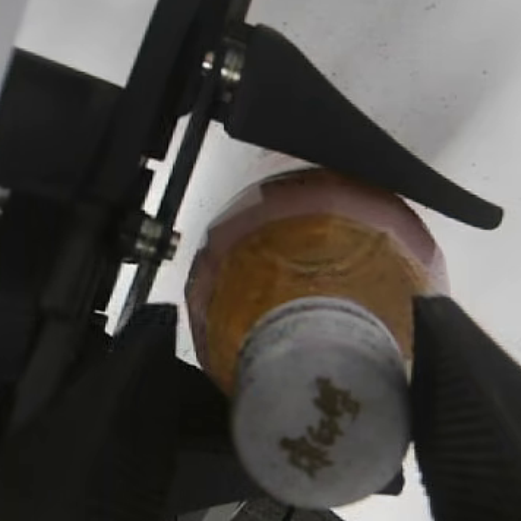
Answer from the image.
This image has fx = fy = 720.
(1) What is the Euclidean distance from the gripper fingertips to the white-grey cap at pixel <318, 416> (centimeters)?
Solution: 1.3
